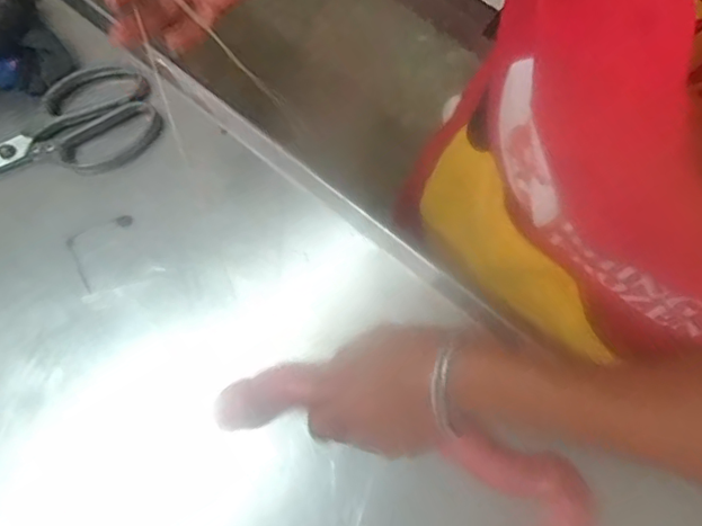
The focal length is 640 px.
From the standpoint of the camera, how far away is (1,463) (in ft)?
1.679

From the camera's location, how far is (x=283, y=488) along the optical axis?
0.487 metres

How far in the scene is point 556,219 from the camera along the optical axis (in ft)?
1.016

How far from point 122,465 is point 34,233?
0.201 meters

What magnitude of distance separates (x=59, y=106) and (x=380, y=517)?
434mm

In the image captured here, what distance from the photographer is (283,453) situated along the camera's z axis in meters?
0.494

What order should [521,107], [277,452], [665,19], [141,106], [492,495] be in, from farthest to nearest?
[141,106] > [277,452] > [492,495] > [521,107] > [665,19]

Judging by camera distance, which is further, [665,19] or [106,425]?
[106,425]

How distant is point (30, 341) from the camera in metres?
0.533

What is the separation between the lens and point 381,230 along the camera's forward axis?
0.512 meters

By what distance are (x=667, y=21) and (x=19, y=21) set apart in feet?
1.740

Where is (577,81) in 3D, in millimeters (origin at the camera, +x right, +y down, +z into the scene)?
(89, -71, 242)

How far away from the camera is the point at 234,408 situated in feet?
1.517

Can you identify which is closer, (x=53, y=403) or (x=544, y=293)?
(x=544, y=293)

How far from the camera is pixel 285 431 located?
0.496m

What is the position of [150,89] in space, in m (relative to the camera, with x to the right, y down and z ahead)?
(-0.175, -0.154, 0.575)

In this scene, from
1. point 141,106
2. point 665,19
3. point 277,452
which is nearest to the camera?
point 665,19

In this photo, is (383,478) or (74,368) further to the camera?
(74,368)

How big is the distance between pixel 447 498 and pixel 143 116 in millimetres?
398

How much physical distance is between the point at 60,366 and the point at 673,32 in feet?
1.645

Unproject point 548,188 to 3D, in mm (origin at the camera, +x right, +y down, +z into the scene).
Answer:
(95, -35, 296)

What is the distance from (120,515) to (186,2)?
15.00 inches

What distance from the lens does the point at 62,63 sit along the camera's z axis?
0.560m
